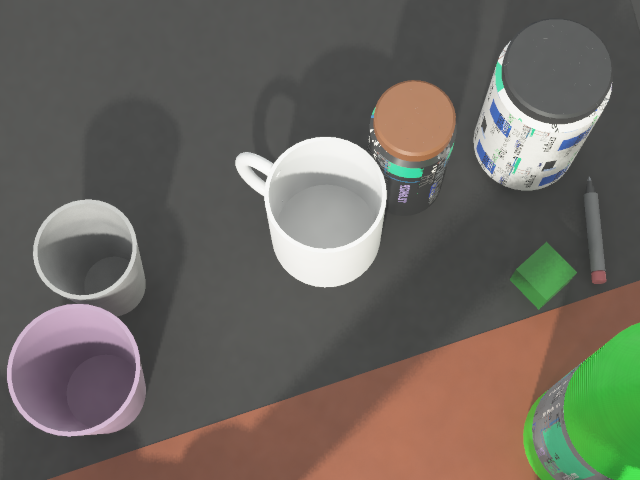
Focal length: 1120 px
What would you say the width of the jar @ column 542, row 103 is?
Roughly 7.9cm
